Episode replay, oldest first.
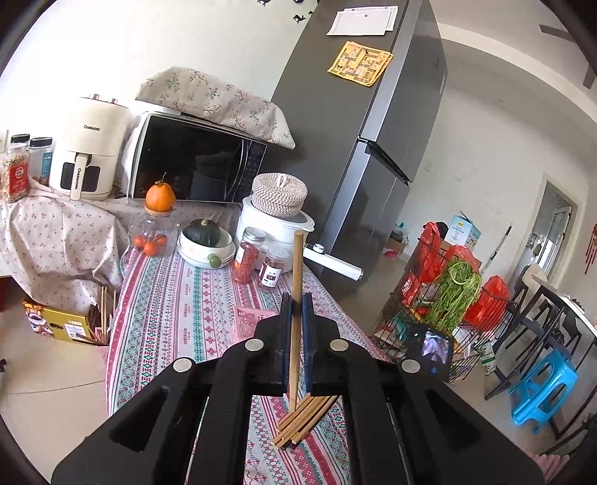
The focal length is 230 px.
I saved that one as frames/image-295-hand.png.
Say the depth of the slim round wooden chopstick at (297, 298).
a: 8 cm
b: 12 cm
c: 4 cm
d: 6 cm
b
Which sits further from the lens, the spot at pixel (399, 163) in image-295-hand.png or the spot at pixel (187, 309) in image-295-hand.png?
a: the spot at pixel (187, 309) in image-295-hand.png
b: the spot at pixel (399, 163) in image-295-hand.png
b
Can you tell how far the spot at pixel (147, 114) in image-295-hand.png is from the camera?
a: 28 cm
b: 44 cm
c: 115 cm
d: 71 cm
b
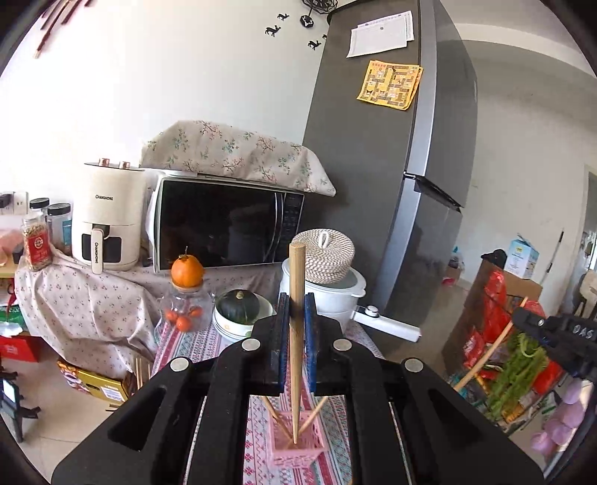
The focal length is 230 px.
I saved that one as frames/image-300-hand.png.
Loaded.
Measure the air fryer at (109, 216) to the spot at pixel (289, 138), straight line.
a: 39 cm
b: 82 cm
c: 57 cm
b
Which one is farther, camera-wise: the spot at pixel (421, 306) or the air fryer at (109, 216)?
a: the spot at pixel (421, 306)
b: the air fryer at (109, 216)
a
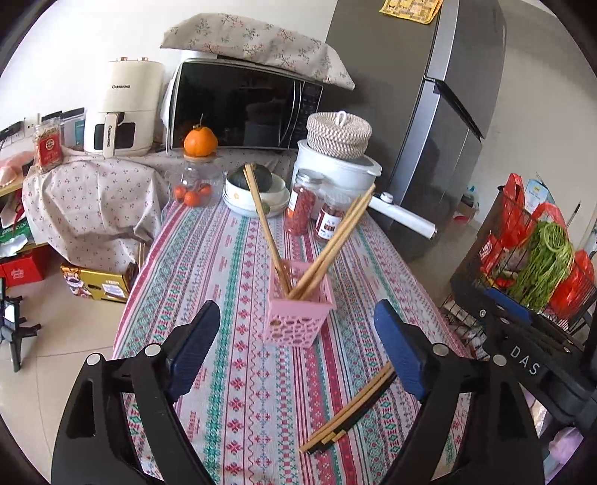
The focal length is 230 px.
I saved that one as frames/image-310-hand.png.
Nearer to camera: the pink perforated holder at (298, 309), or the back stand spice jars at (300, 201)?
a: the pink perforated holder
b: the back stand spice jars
a
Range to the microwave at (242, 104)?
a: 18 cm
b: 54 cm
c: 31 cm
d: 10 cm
b
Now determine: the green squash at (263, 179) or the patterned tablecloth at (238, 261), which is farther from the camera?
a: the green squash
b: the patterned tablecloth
a
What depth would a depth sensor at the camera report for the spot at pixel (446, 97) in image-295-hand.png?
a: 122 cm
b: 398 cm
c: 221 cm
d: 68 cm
c
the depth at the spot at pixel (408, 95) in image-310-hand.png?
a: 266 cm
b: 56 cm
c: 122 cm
b
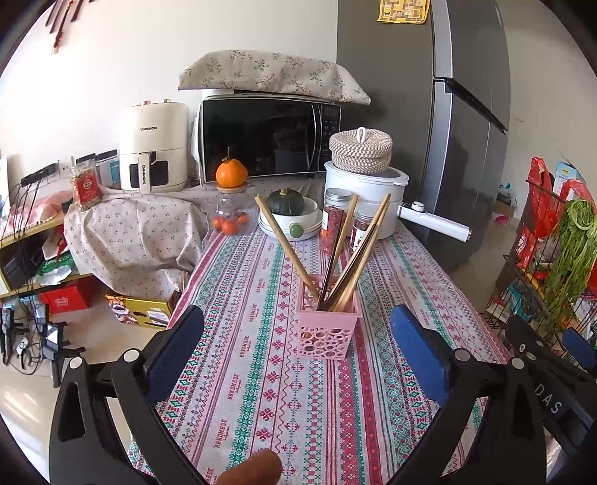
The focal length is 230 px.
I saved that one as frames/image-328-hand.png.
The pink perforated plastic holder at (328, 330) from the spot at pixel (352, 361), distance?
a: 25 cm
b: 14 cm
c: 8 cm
c
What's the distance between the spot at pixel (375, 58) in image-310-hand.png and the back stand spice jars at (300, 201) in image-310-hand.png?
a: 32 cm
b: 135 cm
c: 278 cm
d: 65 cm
d
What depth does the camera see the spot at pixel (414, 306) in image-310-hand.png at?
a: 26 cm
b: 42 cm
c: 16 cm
b
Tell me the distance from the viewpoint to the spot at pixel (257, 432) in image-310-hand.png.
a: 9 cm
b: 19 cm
b
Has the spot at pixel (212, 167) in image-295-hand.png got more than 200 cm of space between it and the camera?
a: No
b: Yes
a
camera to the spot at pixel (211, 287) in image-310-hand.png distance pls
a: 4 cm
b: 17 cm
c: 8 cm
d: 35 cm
d
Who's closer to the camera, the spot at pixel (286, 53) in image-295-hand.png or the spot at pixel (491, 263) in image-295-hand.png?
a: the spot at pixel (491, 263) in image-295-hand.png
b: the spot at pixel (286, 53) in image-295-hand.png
b
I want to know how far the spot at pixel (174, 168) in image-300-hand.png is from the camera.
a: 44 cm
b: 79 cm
a
